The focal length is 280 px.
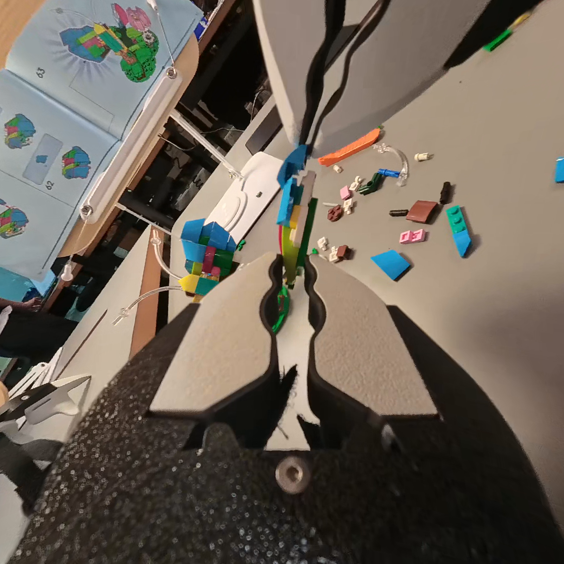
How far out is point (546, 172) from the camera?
0.155 meters

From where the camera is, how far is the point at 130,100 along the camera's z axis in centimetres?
33.7

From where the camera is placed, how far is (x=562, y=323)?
0.412ft

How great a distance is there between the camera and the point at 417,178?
22.1 centimetres

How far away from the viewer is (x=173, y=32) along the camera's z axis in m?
0.344

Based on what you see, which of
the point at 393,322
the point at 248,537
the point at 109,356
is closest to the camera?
the point at 248,537

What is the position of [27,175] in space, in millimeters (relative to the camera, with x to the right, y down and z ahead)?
(-279, -118, 319)

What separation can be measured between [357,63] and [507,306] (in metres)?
0.137

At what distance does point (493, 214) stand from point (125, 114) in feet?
1.278

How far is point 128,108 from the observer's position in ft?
1.107

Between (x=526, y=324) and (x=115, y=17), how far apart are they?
486mm

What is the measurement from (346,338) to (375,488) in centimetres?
3.9

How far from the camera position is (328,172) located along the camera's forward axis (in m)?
0.315

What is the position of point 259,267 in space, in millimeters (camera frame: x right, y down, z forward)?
(-8, -6, 114)

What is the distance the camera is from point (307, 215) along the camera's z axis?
123mm

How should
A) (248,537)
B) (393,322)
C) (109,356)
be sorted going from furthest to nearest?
(109,356) → (393,322) → (248,537)

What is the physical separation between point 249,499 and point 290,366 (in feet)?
0.627

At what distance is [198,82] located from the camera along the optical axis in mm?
1421

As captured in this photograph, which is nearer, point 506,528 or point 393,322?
point 506,528

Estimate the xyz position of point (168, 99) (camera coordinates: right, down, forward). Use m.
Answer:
(-0.138, -0.225, 0.349)

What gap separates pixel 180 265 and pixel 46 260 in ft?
0.692

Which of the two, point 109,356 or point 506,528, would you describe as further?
point 109,356
